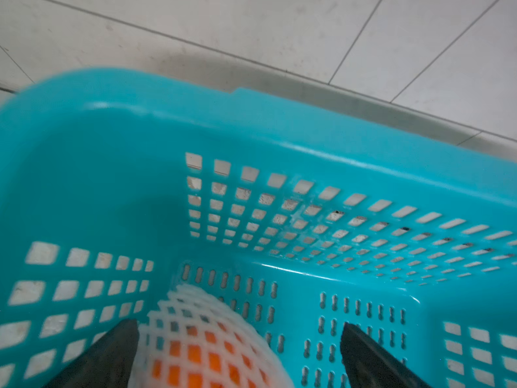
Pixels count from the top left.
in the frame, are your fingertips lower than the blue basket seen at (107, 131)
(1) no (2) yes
(2) yes
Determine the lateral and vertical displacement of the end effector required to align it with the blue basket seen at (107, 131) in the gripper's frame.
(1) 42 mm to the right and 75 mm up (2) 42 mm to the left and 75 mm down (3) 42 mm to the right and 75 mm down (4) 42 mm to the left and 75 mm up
(4) 42 mm to the left and 75 mm up
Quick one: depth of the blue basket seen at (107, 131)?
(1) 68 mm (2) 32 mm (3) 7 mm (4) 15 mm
(1) 68 mm
